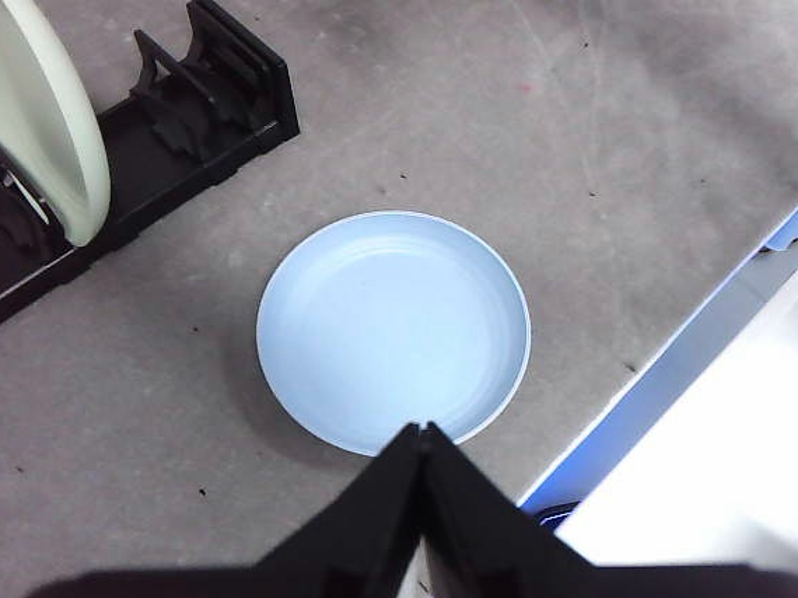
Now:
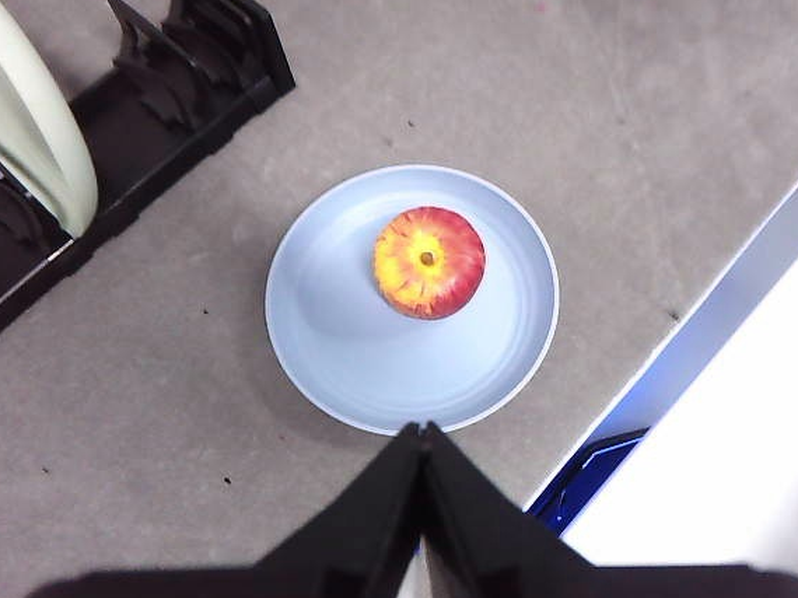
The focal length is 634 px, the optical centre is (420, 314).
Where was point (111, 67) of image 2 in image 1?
[127, 97]
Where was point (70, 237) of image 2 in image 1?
[72, 247]
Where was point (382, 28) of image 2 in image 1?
[384, 91]
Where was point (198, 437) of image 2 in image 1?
[176, 448]
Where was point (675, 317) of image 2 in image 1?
[632, 369]
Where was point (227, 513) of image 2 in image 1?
[199, 523]
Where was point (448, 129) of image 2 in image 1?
[437, 184]
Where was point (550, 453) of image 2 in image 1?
[514, 484]
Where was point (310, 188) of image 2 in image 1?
[305, 224]
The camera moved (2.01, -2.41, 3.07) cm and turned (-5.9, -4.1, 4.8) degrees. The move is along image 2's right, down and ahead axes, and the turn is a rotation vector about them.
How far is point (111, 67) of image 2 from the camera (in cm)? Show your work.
In image 1: (127, 97)
Lens distortion: small
With the camera's turn undone = (127, 97) rotated by (5.9, 4.1, -4.8) degrees = (150, 54)
Parallax in x = 150 - 111 = 39 px
Pixels from centre = 150 - 420 = -270 px
Depth = (focal length * move right - pixels from centre * move ahead) / parallax = (634 * 2.01 - (-270) * 3.07) / 39 = (1274.34 - (-828.9)) / 39 = 2103.24 / 39 = 53.9 cm
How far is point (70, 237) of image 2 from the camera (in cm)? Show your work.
In image 1: (72, 247)
Lens distortion: small
With the camera's turn undone = (72, 247) rotated by (5.9, 4.1, -4.8) degrees = (118, 211)
Parallax in x = 118 - 70 = 48 px
Pixels from centre = 118 - 420 = -302 px
Depth = (focal length * move right - pixels from centre * move ahead) / parallax = (634 * 2.01 - (-302) * 3.07) / 48 = (1274.34 - (-927.14)) / 48 = 2201.48 / 48 = 45.9 cm
